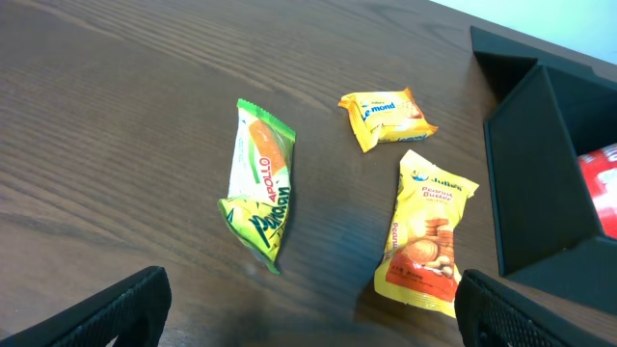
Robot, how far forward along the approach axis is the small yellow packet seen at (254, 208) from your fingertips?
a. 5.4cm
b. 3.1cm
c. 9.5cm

c.

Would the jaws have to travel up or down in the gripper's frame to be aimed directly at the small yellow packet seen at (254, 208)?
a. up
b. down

b.

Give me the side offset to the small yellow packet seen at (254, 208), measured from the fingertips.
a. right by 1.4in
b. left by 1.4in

b.

